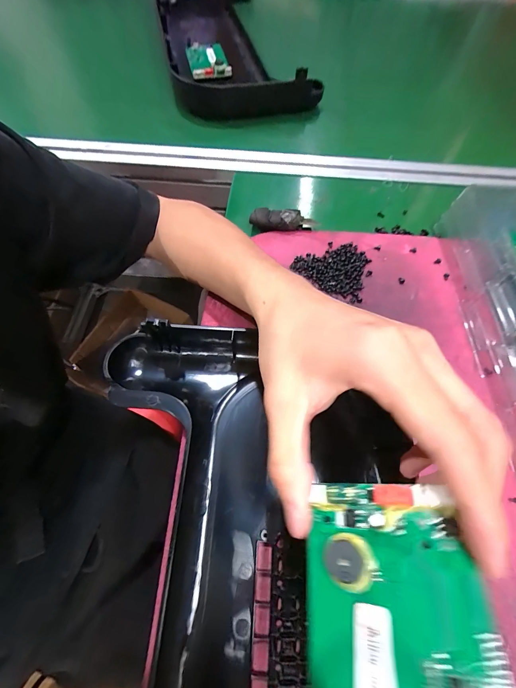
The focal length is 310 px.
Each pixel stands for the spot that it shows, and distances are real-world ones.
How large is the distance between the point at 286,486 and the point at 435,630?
0.07 metres

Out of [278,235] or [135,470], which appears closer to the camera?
[278,235]

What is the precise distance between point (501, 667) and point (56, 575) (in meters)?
0.39

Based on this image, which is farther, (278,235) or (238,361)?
(278,235)

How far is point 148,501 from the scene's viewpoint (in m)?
0.38

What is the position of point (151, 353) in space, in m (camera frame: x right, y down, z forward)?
(-0.084, 0.008, 0.241)

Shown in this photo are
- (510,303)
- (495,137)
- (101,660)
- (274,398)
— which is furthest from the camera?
(495,137)

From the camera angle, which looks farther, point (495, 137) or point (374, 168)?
point (495, 137)

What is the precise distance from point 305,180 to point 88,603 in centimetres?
52.6

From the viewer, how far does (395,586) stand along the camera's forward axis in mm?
112

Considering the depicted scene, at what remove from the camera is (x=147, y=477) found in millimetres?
393

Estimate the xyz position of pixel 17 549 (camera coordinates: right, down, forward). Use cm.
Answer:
(-24.8, 21.2, 31.5)

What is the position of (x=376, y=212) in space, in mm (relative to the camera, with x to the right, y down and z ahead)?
(134, -148, 345)

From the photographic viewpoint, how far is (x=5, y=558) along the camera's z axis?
309 mm

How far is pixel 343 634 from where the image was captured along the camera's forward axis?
0.364ft

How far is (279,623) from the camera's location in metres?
0.18

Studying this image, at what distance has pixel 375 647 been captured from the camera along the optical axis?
0.10m

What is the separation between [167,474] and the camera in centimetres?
40.4

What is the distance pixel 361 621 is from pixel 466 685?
1.26 inches

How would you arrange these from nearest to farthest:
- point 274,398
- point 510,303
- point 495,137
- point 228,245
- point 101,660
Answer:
point 274,398
point 228,245
point 510,303
point 101,660
point 495,137

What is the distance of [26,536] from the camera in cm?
32.2

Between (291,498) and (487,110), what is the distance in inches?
45.87

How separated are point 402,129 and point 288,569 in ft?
3.59
